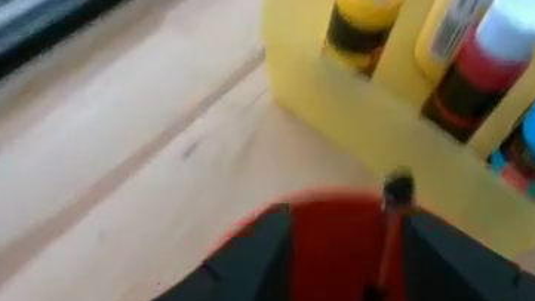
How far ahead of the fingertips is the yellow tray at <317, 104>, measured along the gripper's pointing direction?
About 15.3cm

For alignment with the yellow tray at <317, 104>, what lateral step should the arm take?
0.4cm left

